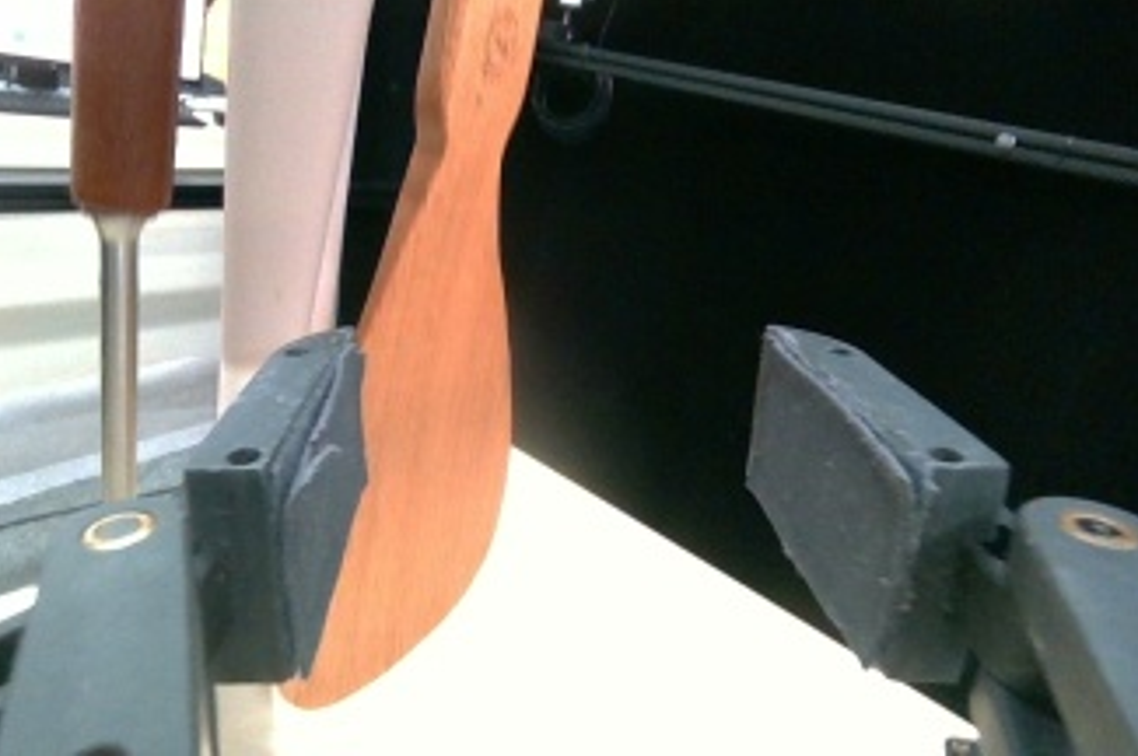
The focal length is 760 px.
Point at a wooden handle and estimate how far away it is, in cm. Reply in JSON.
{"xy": [138, 22], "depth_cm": 12.7}
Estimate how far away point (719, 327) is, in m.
1.280
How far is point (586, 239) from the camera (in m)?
1.427
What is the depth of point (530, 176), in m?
1.491
